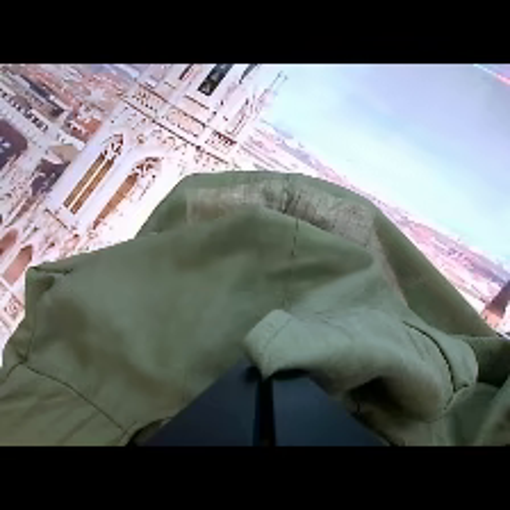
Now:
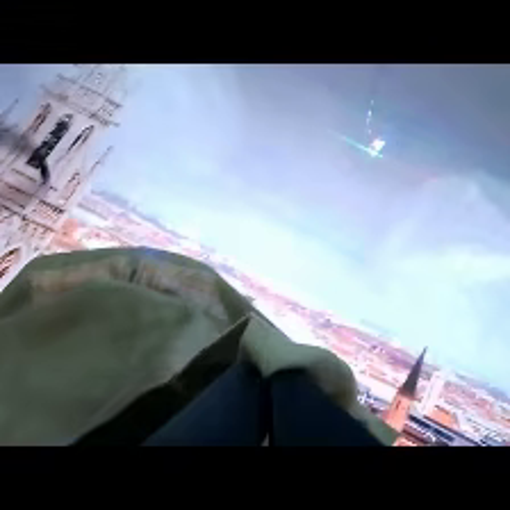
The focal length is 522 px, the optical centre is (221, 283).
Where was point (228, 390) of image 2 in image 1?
on the gripper
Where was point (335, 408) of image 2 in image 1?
on the gripper
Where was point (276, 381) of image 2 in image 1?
on the gripper
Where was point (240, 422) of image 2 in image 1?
on the gripper
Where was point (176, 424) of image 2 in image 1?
on the gripper
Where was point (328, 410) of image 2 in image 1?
on the gripper
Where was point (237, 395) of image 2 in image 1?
on the gripper
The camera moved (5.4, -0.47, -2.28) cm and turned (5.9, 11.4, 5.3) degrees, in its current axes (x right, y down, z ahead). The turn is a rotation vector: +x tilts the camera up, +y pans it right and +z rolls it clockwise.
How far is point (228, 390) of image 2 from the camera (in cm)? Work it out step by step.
In image 1: it moves with the camera, so can't triangulate
Depth by eye ≈ 13.0 cm
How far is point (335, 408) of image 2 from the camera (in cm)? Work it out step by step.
In image 1: it moves with the camera, so can't triangulate
Depth by eye ≈ 12.0 cm
